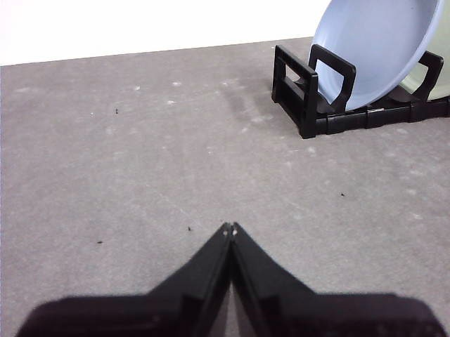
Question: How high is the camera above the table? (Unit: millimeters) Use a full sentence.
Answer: The camera is 201 millimetres above the table.

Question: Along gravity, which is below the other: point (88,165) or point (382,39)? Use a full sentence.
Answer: Of point (88,165) and point (382,39), point (88,165) is lower.

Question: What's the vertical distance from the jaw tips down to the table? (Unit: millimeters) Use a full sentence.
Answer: The fingertips are 100 millimetres off the table.

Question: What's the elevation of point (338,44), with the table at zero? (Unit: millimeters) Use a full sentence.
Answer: Measured up from the table, point (338,44) is at 69 millimetres.

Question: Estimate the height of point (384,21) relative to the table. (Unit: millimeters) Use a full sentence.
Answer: Point (384,21) is 108 millimetres above the table.

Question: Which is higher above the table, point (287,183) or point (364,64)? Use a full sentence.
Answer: Of point (287,183) and point (364,64), point (364,64) is higher.

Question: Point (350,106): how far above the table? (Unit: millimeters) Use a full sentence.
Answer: Point (350,106) is 31 millimetres above the table.

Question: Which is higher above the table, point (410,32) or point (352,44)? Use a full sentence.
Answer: The one that's higher is point (410,32).

